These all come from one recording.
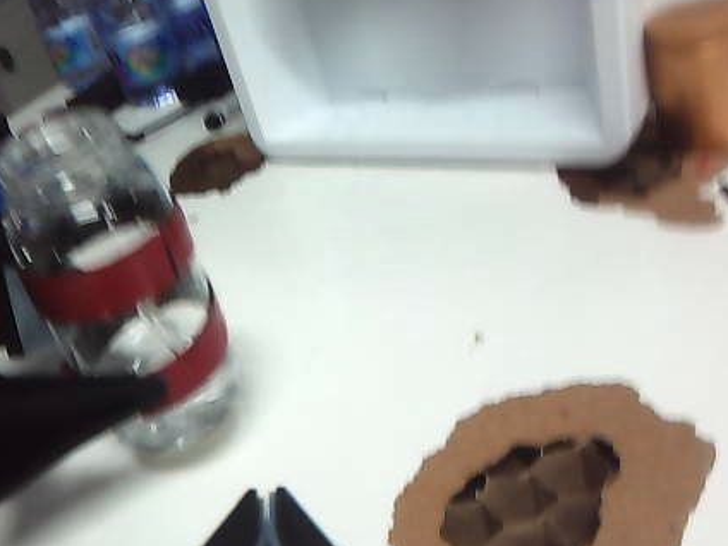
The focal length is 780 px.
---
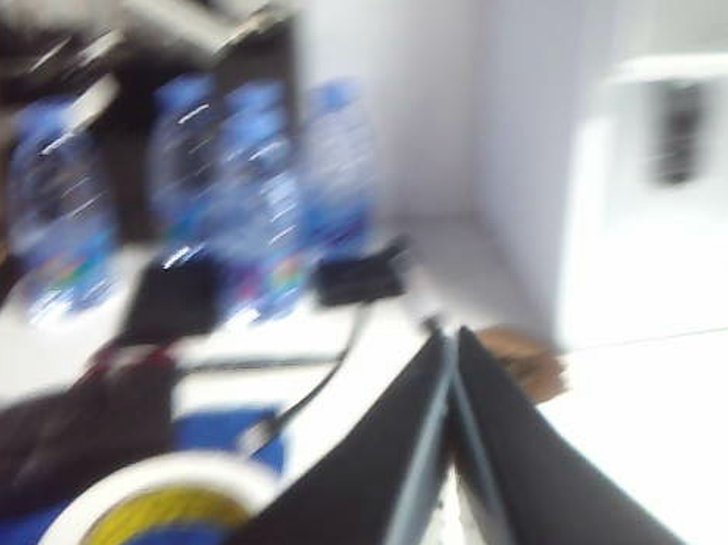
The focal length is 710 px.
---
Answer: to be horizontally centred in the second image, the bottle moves right.
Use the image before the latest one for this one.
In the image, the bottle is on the left.
